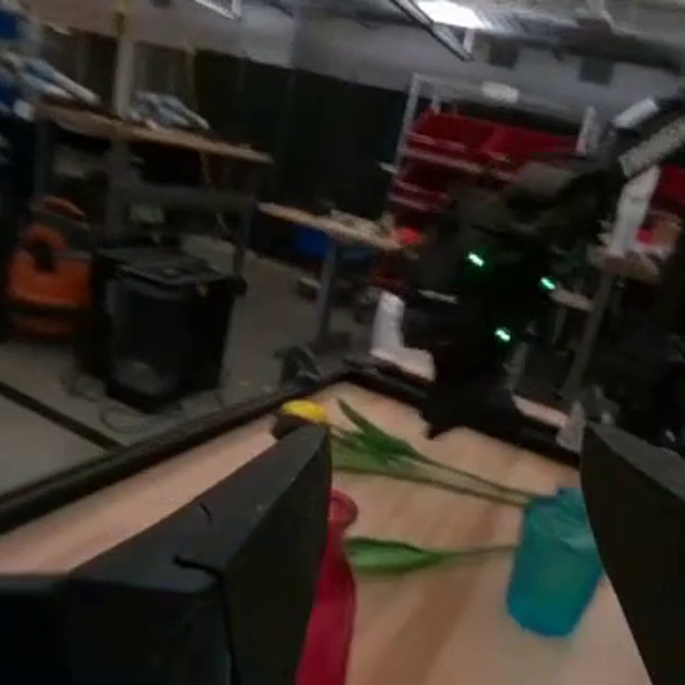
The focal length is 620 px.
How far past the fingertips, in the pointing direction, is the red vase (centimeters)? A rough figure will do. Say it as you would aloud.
sixteen centimetres
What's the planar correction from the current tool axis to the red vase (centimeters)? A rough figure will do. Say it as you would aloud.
left five centimetres / down nineteen centimetres
